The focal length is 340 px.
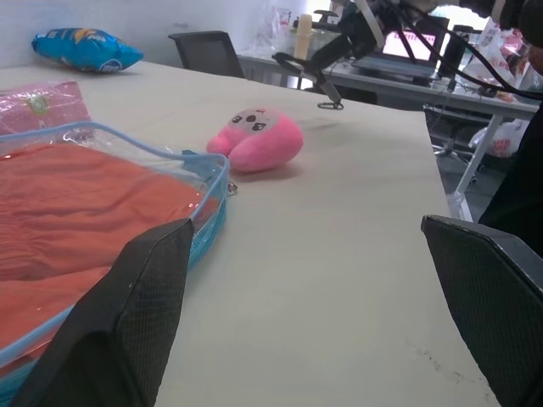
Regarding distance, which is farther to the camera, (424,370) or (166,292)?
(424,370)

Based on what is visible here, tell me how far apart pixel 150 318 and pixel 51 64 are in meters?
0.839

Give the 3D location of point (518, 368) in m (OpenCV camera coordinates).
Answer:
(0.046, 0.031, 0.062)

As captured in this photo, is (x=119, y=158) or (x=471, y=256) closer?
(x=471, y=256)

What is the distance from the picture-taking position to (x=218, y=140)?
0.357 metres

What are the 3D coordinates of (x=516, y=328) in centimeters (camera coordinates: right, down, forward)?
(4.6, 2.3, 6.2)

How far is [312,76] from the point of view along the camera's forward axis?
0.498 m

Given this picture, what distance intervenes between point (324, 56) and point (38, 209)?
1.280 ft

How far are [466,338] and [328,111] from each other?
571 millimetres

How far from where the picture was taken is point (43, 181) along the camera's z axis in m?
0.252

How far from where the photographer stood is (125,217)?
231mm

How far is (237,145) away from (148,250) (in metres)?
0.283

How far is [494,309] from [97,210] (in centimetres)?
23.4

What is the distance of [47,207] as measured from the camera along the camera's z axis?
0.740 ft

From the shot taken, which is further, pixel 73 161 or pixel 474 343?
pixel 73 161

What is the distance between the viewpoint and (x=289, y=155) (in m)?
0.352

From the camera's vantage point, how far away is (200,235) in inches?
8.61

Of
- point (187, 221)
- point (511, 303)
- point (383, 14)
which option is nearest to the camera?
point (511, 303)

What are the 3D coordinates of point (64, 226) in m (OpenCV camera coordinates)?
(-0.133, 0.014, 0.212)

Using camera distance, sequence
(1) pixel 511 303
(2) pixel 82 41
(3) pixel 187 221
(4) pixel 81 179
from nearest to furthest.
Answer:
(1) pixel 511 303 → (3) pixel 187 221 → (4) pixel 81 179 → (2) pixel 82 41

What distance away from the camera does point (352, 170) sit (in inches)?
15.66

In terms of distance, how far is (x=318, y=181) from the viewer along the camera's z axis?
1.185 ft
